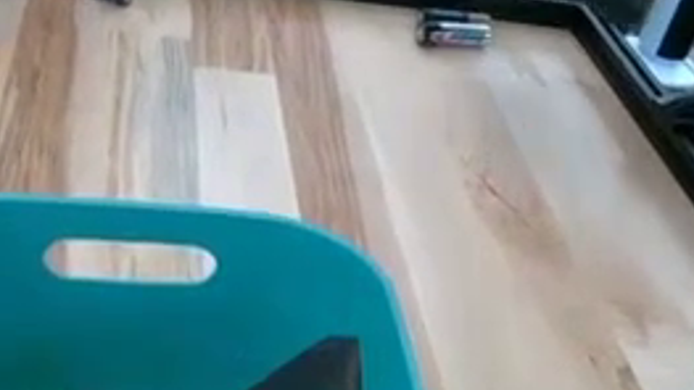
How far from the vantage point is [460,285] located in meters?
0.37

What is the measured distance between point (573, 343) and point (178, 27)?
0.946 ft

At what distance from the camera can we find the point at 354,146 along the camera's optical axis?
44.5 centimetres

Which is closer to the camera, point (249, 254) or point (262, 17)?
point (249, 254)

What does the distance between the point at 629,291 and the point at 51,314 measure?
0.26 metres

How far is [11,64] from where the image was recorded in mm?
442

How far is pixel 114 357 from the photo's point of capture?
0.28 m

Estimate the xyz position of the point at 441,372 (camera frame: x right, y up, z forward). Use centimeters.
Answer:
(3.8, -7.0, 33.2)

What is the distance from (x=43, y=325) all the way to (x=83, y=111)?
17.8 centimetres

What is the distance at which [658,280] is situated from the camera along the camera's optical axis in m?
0.40

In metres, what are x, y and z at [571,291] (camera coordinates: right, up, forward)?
(0.104, -0.045, 0.386)

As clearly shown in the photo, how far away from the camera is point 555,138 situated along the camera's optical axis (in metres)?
0.49

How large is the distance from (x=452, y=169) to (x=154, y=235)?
0.718 ft

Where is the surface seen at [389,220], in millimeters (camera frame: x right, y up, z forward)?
(21, -12, 402)

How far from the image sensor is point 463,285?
0.37 metres

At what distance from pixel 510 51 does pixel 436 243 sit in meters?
0.22

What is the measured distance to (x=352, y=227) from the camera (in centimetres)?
39.2

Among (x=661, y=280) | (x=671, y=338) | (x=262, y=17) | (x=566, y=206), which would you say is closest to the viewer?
(x=671, y=338)

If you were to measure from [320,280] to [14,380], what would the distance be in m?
0.10

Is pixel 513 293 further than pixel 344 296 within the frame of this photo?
Yes

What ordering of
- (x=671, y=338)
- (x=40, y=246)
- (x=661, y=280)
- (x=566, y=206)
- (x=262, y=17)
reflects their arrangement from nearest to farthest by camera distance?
(x=40, y=246), (x=671, y=338), (x=661, y=280), (x=566, y=206), (x=262, y=17)

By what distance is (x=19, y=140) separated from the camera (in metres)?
0.40

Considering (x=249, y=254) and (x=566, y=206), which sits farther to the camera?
(x=566, y=206)
